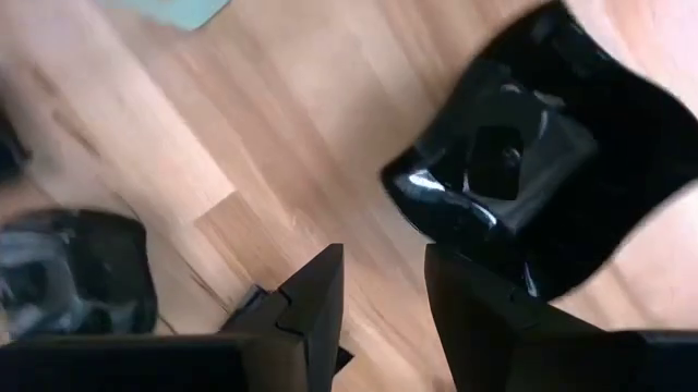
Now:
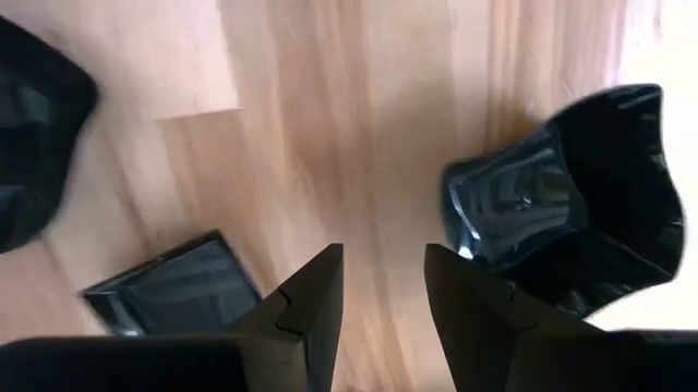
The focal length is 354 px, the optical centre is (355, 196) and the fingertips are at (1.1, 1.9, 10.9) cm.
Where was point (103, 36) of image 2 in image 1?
[138, 183]
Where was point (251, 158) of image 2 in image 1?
[261, 221]
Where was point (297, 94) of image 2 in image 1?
[269, 160]
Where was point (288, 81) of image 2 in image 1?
[258, 154]
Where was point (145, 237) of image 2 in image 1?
[224, 304]
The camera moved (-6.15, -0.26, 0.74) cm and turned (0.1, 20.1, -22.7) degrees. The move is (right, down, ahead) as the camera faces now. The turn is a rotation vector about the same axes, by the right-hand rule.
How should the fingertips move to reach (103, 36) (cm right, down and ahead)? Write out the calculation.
Match in image 1: (138, 183)
Lens distortion: small
Without the rotation = (138, 183) rotated by (-0.1, -20.1, 22.7) degrees = (-53, 37)
Parallax in x = -53 − 103 = -156 px
Pixels from centre = -53 − 355 = -408 px
Depth = (focal length × move right − pixels from centre × move ahead) / parallax = (354 × (-6.15) − (-408) × 0.74) / (-156) = (-2177.1 − (-301.92)) / (-156) = -1875.18 / (-156) = 12.0 cm
Right of the camera ≈ -8.7 cm
Down from the camera ≈ -5.5 cm
From the fingertips = (right, down, depth) − fingertips = (-8.7, -5.5, 12.0) − (1.1, 1.9, 10.9) = (-9.8, -7.4, 1.1) cm
Between the fingers? no
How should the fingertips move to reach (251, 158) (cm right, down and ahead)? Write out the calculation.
Match in image 1: (261, 221)
Lens distortion: small
Without the rotation = (261, 221) rotated by (-0.1, -20.1, 22.7) degrees = (108, 154)
Parallax in x = 108 − 251 = -143 px
Pixels from centre = 108 − 355 = -247 px
Depth = (focal length × move right − pixels from centre × move ahead) / parallax = (354 × (-6.15) − (-247) × 0.74) / (-143) = (-2177.1 − (-182.78)) / (-143) = -1994.32 / (-143) = 13.9 cm
Right of the camera = (x − centre x) × depth / focal length = (251 − 355) × 13.9 / 354 = -4.1 cm
Down from the camera = (y − centre y) × depth / focal length = (158 − 196) × 13.9 / 354 = -1.5 cm
From the fingertips = (right, down, depth) − fingertips = (-4.1, -1.5, 13.9) − (1.1, 1.9, 10.9) = (-5.2, -3.4, 3.0) cm
Between the fingers? no
